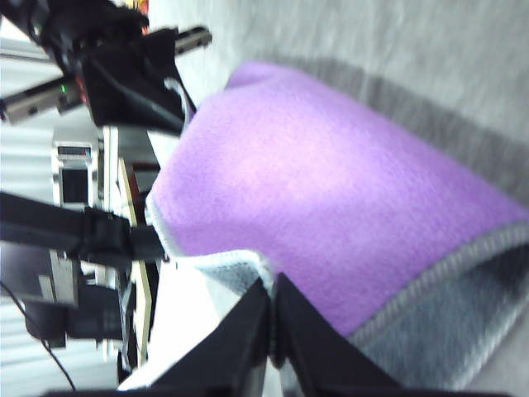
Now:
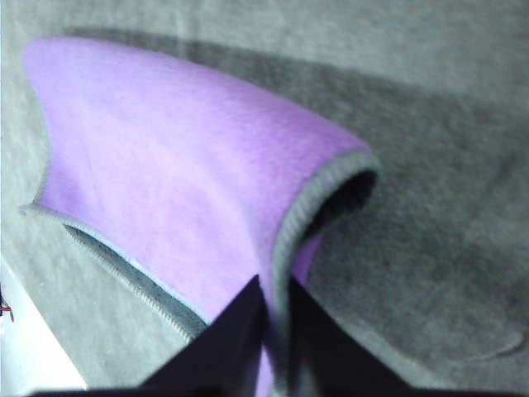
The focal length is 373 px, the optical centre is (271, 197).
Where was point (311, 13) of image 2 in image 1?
[490, 86]
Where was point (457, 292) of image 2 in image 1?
out of view
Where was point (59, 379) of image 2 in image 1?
[203, 327]
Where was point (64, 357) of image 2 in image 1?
[210, 311]
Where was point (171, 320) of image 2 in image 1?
hidden
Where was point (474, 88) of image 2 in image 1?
out of view
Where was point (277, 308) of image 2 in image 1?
moved
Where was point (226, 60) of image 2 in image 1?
[401, 109]
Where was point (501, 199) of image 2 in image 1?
out of view
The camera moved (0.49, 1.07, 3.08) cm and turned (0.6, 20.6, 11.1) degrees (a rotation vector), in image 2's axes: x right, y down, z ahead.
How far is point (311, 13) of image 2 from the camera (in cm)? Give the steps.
In image 1: (490, 86)
Lens distortion: small
With the camera's turn undone = (490, 86) rotated by (-0.6, -20.6, -11.1) degrees = (315, 80)
Shift in y = 80 - 13 = 67 px
Pixels from centre = 80 - 197 = -117 px
Depth = (focal length * move down - pixels from centre * move ahead) / shift = (373 * 1.07 - (-117) * 3.08) / 67 = (399.11 - (-360.36)) / 67 = 759.47 / 67 = 11.3 cm
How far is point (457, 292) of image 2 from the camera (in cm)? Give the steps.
In image 1: out of view, so can't triangulate
Depth: about 9.9 cm
